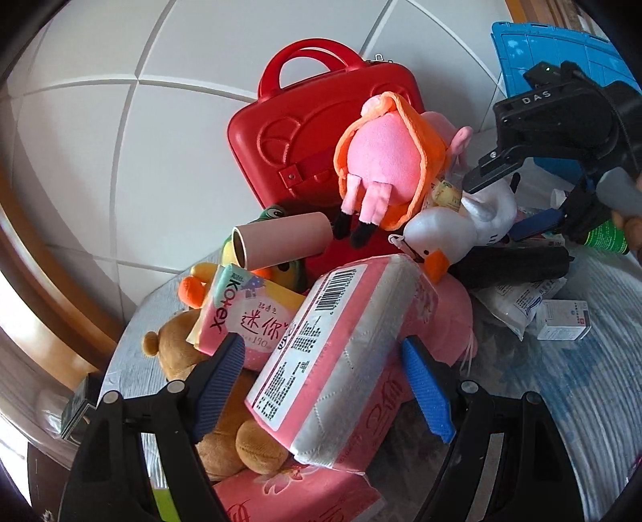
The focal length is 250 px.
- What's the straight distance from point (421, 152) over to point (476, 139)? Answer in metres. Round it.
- approx 0.53m
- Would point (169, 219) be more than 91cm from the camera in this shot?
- No
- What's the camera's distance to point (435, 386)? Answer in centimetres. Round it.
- Somewhere near 7cm.
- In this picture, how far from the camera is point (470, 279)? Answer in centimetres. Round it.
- Estimated at 19cm.
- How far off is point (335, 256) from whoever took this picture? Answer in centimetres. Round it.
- 24cm or so.
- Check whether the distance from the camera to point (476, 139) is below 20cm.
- No
